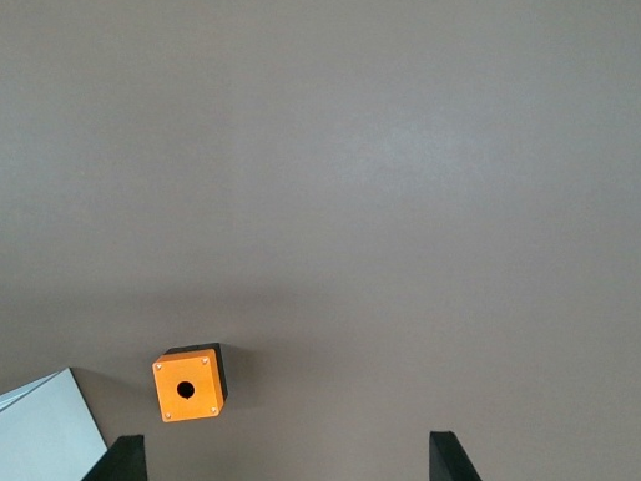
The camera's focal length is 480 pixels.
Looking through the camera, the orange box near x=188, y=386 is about 59.6 cm away.
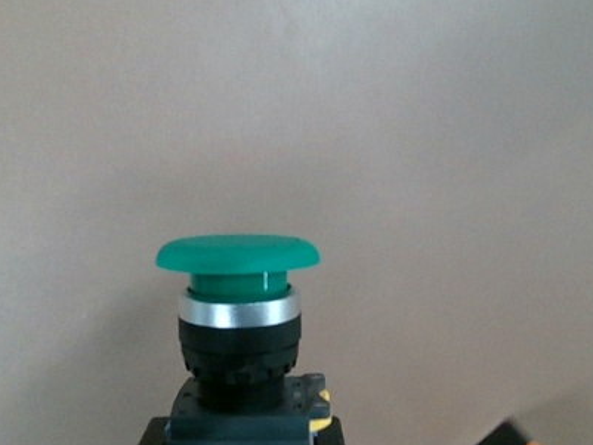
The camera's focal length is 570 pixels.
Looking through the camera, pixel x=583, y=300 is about 36.5 cm away.
